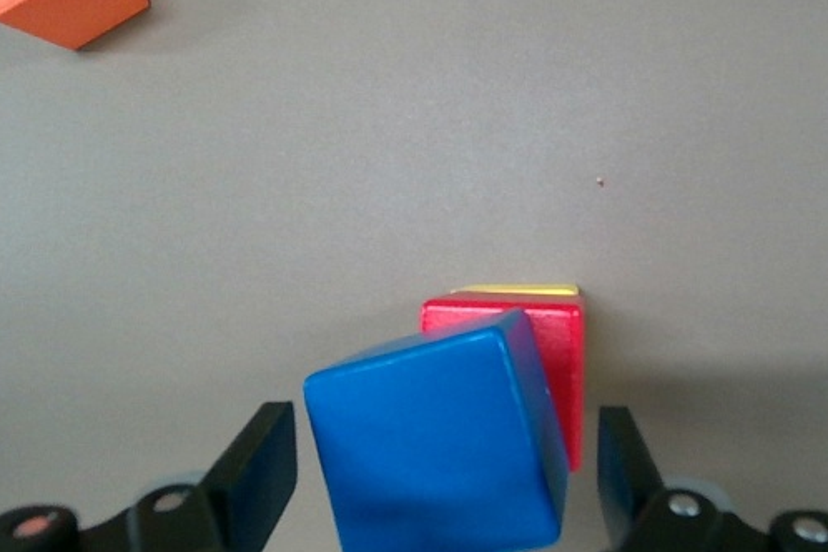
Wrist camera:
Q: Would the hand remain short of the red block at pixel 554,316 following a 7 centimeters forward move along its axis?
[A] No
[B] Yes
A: A
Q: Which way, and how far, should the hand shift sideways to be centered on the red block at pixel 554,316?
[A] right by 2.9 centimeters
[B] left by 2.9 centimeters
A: A
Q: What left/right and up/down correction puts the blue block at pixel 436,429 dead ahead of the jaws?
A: left by 0.2 centimeters, up by 1.3 centimeters
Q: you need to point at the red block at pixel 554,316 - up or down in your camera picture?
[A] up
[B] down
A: A
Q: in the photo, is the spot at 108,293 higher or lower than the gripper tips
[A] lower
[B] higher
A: B
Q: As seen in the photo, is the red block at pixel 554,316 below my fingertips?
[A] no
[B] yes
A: A
